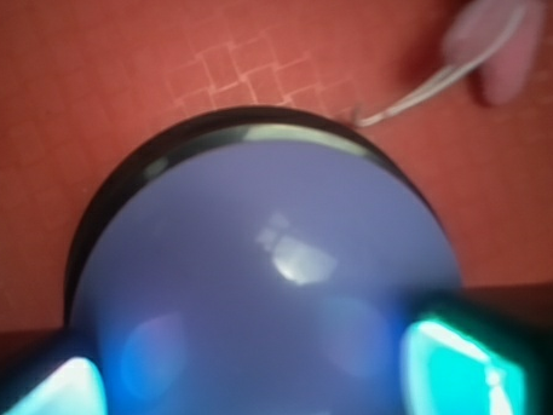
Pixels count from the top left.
As the crow flies, the purple button at (265, 336) to the spot at (467, 99) is 8.0 cm.
In camera coordinates, the purple button at (265, 336) has a depth of 6.4 cm.
Between the spot at (339, 280) and the spot at (528, 116), the nearer to the camera turns out to be the spot at (339, 280).
A straight line from the spot at (339, 280) to the spot at (349, 110) would be 4.9 cm long.
